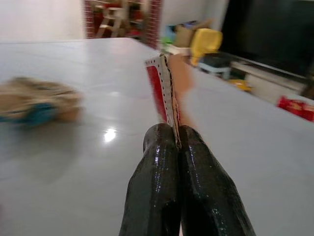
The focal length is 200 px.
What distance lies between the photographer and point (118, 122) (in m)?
0.301

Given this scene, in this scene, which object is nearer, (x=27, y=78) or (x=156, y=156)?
(x=156, y=156)

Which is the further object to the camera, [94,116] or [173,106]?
[94,116]

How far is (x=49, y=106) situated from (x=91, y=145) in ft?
0.219

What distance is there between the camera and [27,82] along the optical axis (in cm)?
31.0

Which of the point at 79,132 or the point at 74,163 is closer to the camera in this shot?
the point at 74,163

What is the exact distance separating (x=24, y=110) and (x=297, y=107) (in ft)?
3.403

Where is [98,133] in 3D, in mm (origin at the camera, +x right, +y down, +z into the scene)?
(-82, 22, 272)

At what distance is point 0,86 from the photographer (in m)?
0.283

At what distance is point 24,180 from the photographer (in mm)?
193

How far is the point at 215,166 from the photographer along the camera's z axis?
0.218ft

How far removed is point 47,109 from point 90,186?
4.17 inches

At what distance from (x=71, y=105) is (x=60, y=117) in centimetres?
4.1

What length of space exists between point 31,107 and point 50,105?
0.96 inches

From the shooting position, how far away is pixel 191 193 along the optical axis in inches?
2.39

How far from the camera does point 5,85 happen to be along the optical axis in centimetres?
29.7

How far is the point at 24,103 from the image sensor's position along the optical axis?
0.245 metres

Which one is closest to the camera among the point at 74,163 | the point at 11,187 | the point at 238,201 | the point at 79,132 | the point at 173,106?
the point at 238,201

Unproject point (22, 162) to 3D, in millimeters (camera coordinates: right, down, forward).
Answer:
(-146, 48, 213)

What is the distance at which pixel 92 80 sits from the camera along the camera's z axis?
42.4 cm

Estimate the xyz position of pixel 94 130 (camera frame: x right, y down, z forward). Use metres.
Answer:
(-0.089, 0.018, 0.276)

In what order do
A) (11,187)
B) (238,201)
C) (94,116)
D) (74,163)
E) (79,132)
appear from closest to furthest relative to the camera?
(238,201) → (11,187) → (74,163) → (79,132) → (94,116)
